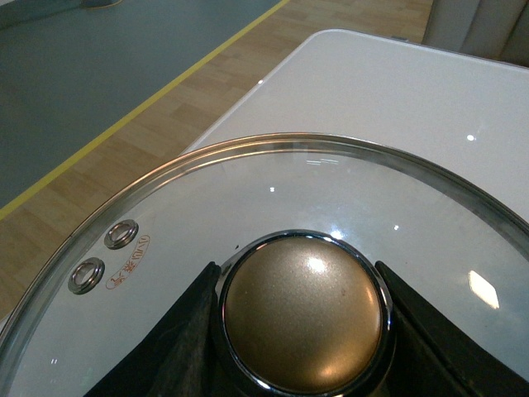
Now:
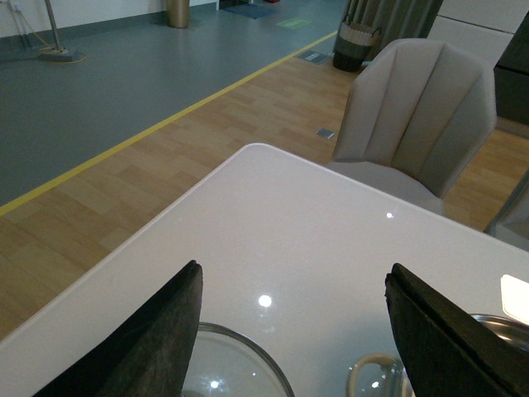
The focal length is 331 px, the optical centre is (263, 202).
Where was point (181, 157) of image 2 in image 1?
[234, 89]
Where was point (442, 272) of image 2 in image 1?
out of view
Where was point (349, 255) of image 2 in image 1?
[490, 159]
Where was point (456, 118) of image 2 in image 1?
out of view
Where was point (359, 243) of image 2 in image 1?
[504, 142]
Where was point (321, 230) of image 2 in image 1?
[439, 128]
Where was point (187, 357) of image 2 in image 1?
on the gripper
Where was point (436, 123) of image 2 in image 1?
out of view
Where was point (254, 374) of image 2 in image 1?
hidden
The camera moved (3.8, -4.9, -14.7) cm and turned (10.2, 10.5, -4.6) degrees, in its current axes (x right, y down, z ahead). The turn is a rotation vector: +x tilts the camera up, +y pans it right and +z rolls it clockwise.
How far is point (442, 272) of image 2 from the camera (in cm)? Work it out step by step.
Match in image 1: out of view, so can't triangulate
Depth: about 54.5 cm
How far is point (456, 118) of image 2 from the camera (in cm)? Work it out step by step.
Match in image 1: out of view, so can't triangulate
Depth: about 109.3 cm
